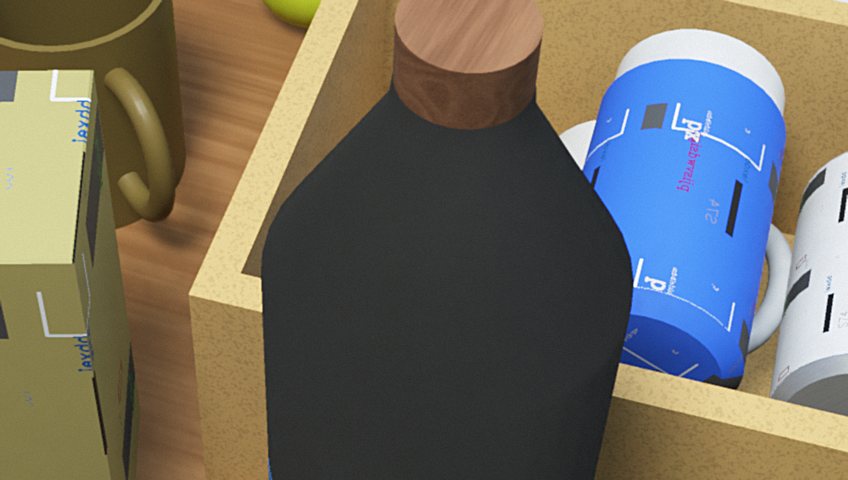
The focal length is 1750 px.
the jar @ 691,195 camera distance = 0.562 m
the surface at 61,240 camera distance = 0.482 m
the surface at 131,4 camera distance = 0.720 m
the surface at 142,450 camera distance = 0.651 m
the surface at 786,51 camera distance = 0.657 m
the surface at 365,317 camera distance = 0.380 m
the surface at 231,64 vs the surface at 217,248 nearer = the surface at 217,248
